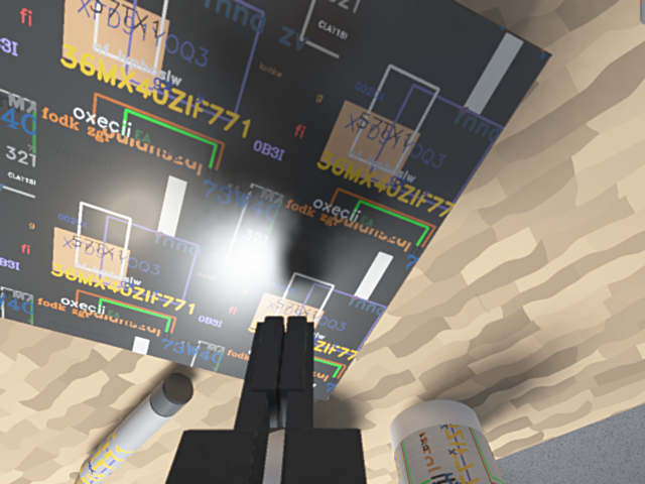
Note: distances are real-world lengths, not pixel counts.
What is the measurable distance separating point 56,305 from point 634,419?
194.7cm

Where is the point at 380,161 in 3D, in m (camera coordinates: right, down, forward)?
(0.018, -0.025, 0.111)

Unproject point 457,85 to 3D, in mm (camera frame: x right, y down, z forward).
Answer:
(38, -45, 100)

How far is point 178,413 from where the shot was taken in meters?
0.207

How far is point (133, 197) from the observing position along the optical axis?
11.5cm

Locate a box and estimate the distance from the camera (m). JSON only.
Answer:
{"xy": [237, 163], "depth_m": 0.110}

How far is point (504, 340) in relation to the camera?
0.181m

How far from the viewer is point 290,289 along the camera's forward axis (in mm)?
135

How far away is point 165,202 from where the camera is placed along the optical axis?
0.116 metres

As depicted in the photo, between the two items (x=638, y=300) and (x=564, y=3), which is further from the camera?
(x=638, y=300)

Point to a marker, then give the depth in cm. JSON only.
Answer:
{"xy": [137, 429], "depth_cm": 18.6}

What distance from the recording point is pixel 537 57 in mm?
97

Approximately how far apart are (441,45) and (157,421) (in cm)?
20.8

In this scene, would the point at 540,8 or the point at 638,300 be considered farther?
the point at 638,300

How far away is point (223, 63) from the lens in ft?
0.316

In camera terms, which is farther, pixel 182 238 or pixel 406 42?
pixel 182 238

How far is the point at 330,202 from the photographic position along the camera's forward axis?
11.7 cm

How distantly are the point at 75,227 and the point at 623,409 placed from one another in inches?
11.80

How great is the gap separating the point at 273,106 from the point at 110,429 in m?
0.221
